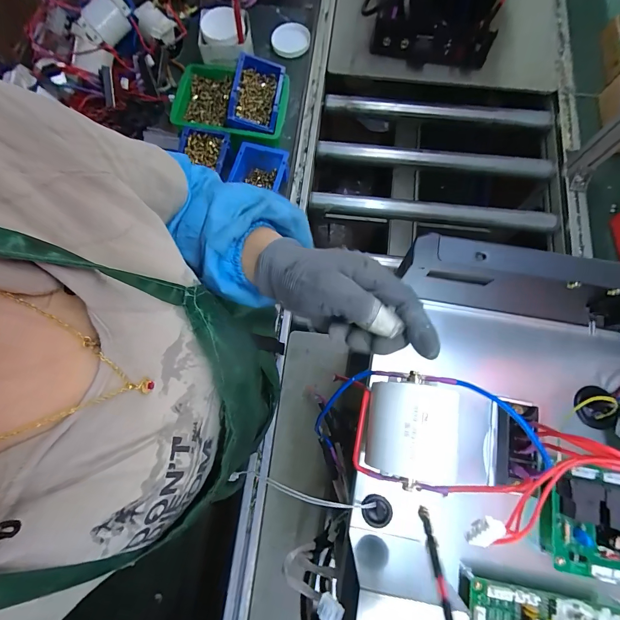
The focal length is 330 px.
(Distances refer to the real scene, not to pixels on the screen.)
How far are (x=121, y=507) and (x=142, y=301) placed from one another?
0.422 ft

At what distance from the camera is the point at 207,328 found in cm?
26.2

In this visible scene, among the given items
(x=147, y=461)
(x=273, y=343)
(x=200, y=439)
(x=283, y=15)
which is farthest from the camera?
(x=283, y=15)

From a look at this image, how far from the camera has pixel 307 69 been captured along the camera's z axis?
84.9cm

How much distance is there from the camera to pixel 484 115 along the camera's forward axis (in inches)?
34.76

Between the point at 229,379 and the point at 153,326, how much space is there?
8.5 cm

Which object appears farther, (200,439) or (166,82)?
(166,82)

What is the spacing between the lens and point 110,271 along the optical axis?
200mm

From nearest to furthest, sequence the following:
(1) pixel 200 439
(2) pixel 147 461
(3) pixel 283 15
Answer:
(2) pixel 147 461 < (1) pixel 200 439 < (3) pixel 283 15

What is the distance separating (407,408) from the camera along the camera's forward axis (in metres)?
0.267

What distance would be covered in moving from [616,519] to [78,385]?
42.2 cm

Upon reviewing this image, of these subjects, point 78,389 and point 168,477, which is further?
point 168,477

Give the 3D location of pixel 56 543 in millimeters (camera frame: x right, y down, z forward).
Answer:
(-133, 122, 173)

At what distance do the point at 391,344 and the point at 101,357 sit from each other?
0.192 meters

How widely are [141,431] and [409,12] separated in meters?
1.048

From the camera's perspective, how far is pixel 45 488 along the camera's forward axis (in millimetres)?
168

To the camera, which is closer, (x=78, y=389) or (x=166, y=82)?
(x=78, y=389)

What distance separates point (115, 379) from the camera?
20.4 cm

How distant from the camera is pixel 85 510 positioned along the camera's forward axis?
18.4 cm

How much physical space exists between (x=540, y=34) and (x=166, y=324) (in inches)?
52.03

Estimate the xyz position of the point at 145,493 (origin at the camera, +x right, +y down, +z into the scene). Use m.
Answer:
(-0.106, 0.118, 0.212)

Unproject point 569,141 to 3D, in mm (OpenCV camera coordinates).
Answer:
(663, -431, 842)

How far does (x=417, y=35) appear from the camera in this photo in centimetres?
80.7
